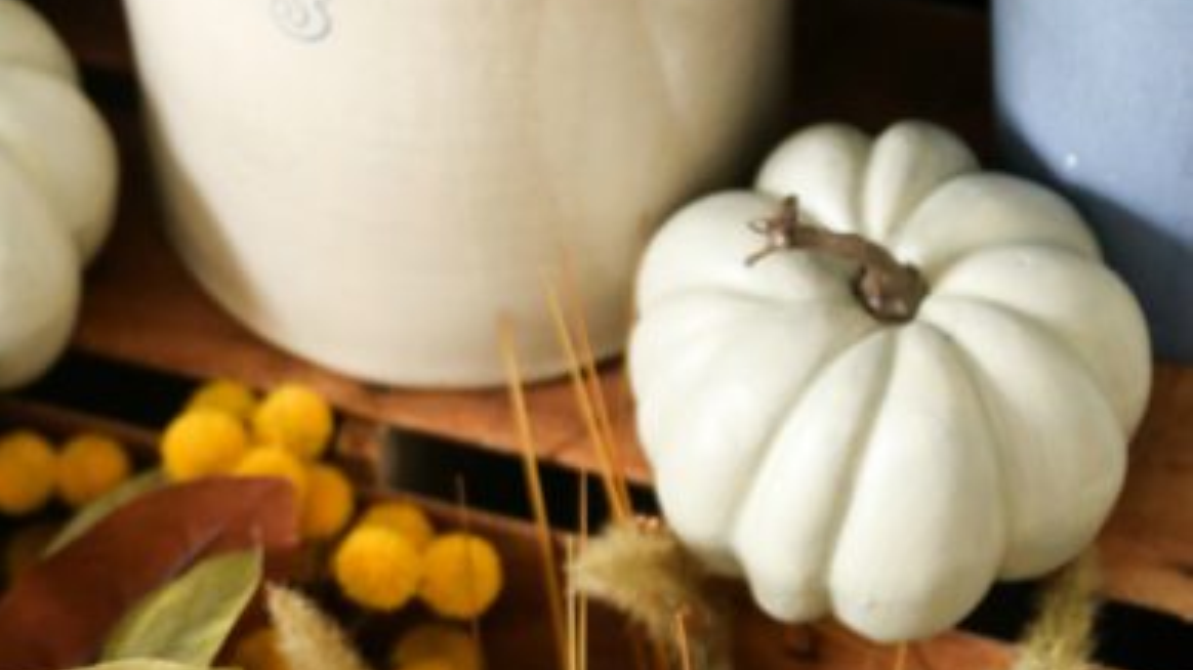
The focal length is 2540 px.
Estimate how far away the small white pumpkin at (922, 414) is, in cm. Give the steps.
Opposite edges: (626, 368), (1152, 368)
Actual size ≈ 17.3 cm
Size in the image = 1152 - 626 = 526 px
Distance from the camera = focal length × actual size / size in the image = 2540 × 17.3 / 526 = 83.5 cm
